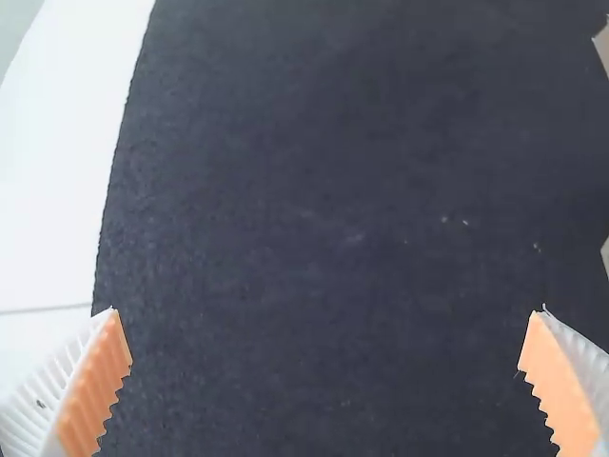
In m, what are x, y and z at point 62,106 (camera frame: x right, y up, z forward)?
(-0.319, 0.159, 0.537)

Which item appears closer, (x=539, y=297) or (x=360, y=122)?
(x=539, y=297)

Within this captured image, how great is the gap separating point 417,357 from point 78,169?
37.4cm

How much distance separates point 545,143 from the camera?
423 mm

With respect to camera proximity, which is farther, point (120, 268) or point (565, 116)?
point (565, 116)

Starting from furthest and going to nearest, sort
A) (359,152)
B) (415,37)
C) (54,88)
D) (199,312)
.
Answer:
1. (54,88)
2. (415,37)
3. (359,152)
4. (199,312)

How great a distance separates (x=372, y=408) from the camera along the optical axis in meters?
0.330

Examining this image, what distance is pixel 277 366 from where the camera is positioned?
35.1 cm

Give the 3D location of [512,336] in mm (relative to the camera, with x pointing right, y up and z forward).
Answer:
(129, -69, 343)

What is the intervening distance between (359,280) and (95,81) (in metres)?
0.410

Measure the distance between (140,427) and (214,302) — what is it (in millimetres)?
113

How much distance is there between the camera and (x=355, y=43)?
0.509 meters

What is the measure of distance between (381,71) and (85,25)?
1.493ft

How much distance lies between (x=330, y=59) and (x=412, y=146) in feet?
0.456

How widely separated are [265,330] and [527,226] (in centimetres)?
21.4

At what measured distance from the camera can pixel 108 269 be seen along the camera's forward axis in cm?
40.4

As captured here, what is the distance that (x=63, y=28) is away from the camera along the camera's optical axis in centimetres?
63.9

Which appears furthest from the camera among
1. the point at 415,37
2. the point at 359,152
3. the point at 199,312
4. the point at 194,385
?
the point at 415,37

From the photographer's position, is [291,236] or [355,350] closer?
[355,350]

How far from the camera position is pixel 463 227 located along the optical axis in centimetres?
39.0

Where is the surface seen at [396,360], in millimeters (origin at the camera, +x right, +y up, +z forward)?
(46, -82, 345)

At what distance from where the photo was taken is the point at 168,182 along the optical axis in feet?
1.450

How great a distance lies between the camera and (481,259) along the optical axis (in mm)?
375
